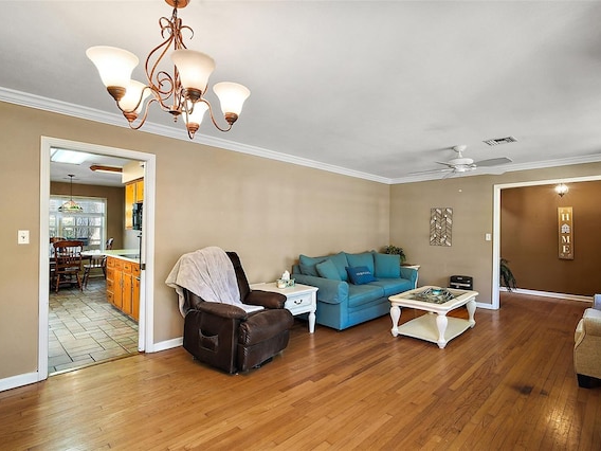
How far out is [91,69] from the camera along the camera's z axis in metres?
2.34

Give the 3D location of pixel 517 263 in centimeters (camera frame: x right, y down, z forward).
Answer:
(485, 84, 695)

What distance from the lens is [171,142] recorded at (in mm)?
3699

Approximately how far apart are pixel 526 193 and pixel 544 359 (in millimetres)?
4737

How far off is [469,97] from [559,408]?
2.59 meters

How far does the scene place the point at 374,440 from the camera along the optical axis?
2059mm

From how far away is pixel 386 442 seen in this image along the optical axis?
2046 millimetres

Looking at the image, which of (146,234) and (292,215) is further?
(292,215)

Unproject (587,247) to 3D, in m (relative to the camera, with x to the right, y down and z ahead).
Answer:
(5.70, 0.43, 6.13)

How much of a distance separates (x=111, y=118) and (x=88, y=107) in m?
0.21

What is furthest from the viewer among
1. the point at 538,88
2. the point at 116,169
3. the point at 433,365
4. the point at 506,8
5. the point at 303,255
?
the point at 116,169

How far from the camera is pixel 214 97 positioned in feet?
9.47

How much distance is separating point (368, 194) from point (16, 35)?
18.4 feet

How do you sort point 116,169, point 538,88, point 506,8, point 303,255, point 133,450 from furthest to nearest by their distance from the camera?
point 116,169 > point 303,255 > point 538,88 > point 133,450 > point 506,8

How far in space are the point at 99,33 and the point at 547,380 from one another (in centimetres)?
439

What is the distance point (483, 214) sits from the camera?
5.71 metres

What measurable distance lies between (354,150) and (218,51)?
2.84 m

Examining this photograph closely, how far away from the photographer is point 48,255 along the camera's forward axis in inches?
118

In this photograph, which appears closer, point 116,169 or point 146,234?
point 146,234

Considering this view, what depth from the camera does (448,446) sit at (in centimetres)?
200

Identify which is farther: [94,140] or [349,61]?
[94,140]

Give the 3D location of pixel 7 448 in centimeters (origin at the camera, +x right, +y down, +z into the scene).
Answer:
(-179, 137, 202)

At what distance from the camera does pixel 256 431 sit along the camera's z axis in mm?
2170
